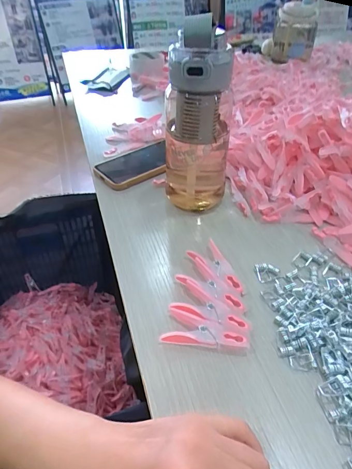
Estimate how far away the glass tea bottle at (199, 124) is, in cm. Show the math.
Edge pixels: (201, 13), (196, 211)
Actual size ≈ 23.5 cm
Size in the image = √((201 − 196)² + (211 − 13)²) = 198 px
Focal length ≈ 350 px
Depth = focal length × actual size ÷ size in the image = 350 × 23.5 ÷ 198 = 41.5 cm
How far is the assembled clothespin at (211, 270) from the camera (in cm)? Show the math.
Edge pixels: (208, 244), (243, 293)
Actual size ≈ 6.7 cm
Size in the image = √((243 − 208)² + (293 − 244)²) = 60 px
Depth = focal length × actual size ÷ size in the image = 350 × 6.7 ÷ 60 = 39.1 cm
